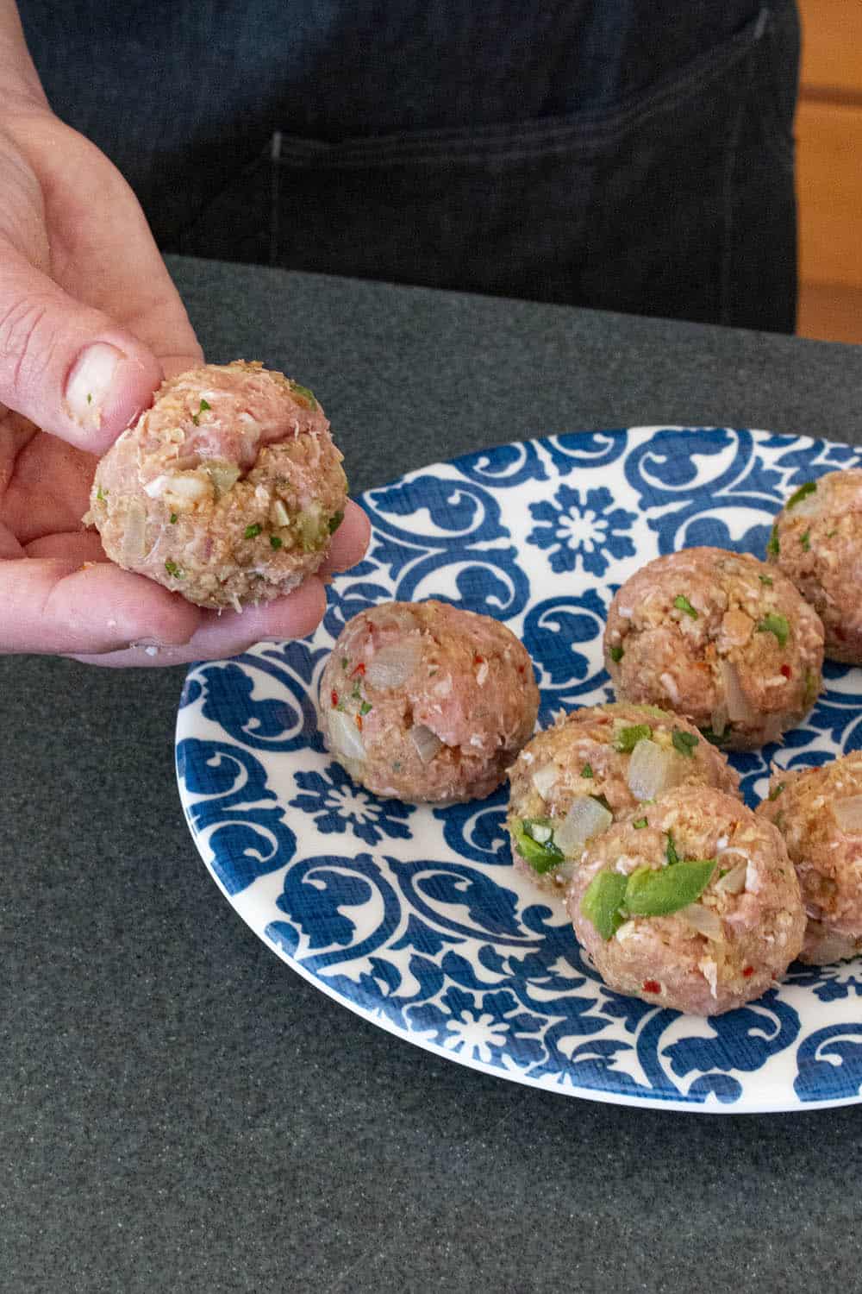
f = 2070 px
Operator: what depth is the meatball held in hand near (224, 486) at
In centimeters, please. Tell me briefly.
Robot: Roughly 37.1 centimetres.
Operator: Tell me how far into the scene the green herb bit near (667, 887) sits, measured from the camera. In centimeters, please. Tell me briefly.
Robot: The camera is 36.9 centimetres from the green herb bit near (667, 887).
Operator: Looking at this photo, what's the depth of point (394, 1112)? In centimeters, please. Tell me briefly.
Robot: About 38.4 centimetres from the camera.
